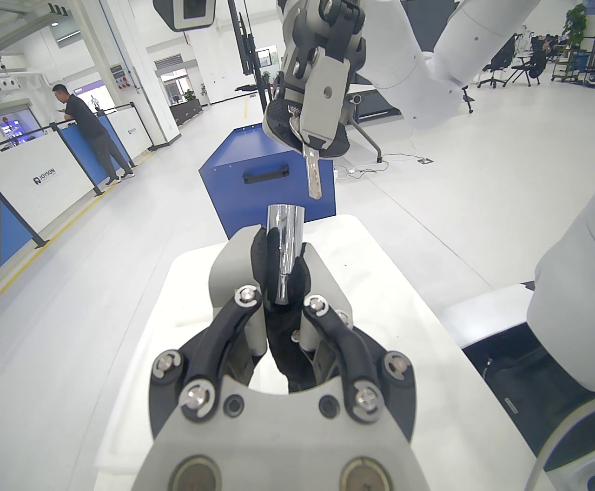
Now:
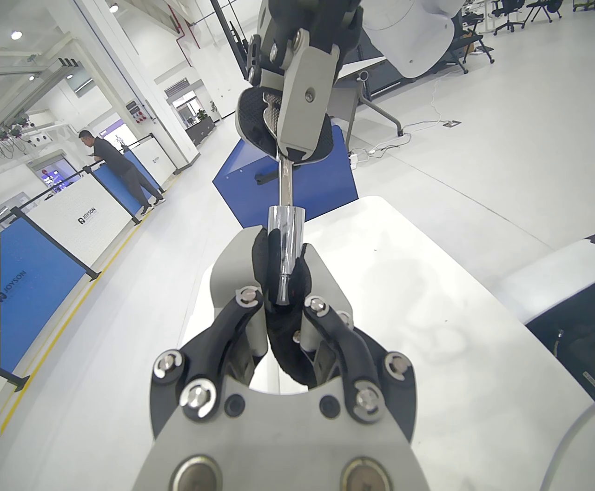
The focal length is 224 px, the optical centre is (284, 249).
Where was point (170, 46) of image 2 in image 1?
hidden
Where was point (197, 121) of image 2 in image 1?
[183, 100]
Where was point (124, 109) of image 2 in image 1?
[108, 71]
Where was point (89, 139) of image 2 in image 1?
[62, 94]
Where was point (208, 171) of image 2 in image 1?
[187, 155]
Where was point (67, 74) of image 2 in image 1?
[53, 21]
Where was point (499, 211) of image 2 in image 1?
[452, 247]
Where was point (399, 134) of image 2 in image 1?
[379, 160]
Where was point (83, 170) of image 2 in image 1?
[50, 126]
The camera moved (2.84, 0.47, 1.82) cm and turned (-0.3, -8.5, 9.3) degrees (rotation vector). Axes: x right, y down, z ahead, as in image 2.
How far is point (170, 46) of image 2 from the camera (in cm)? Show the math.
Same point in image 1: hidden, so can't triangulate
Depth by eye ≈ 518.8 cm
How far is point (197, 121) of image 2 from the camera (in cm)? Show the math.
Same point in image 1: (183, 100)
Lens distortion: small
With the camera's turn undone = (183, 100) rotated by (0.3, 8.5, -9.3) degrees = (199, 122)
Parallax in x = 199 - 197 = 2 px, too small to triangulate
Depth by eye ≈ 621.5 cm
